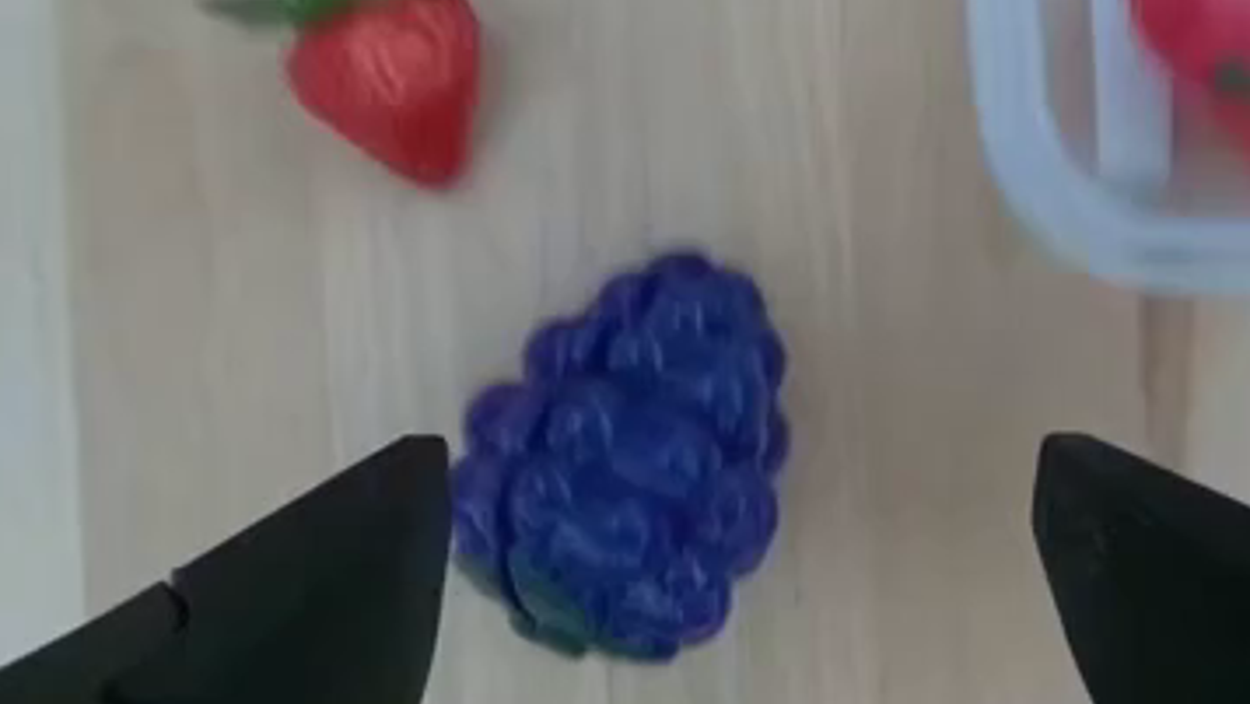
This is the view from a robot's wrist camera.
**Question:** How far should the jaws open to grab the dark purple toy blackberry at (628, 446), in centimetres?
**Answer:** About 4.5cm across.

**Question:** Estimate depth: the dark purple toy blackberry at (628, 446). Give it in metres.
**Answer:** Depth: 0.158m.

